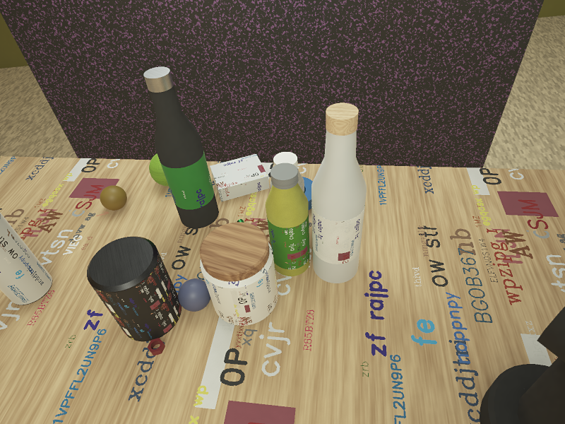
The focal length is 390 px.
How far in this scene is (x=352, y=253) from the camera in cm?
47.0

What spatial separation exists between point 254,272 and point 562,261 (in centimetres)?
40.2

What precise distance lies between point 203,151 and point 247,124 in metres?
0.559

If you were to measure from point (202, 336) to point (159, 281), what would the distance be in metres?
0.092

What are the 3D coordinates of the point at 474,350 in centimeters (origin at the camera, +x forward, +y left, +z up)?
(43.1, -21.0, -15.2)

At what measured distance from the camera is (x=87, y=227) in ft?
2.003

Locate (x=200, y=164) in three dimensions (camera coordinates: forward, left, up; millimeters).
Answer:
(527, 110, 64)

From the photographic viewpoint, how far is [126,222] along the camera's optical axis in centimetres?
61.1

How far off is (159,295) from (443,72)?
0.804 metres

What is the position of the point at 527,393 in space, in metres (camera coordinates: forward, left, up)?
(0.343, -0.214, -0.159)

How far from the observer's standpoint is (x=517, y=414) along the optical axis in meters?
0.351

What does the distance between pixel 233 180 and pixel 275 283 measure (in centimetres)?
22.0

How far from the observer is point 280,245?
47.8 cm

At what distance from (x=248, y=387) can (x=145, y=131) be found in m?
0.897

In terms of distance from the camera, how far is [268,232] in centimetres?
57.6

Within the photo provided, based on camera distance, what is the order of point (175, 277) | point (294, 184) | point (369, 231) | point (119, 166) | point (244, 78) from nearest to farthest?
point (294, 184)
point (175, 277)
point (369, 231)
point (119, 166)
point (244, 78)

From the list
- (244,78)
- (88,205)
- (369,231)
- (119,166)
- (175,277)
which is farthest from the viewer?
(244,78)

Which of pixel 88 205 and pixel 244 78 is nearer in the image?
pixel 88 205

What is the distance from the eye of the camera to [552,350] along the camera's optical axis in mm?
263

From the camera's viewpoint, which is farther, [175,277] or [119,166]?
[119,166]

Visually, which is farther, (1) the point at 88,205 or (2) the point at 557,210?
(1) the point at 88,205

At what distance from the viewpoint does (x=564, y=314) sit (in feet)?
0.798

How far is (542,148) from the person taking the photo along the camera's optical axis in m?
2.057
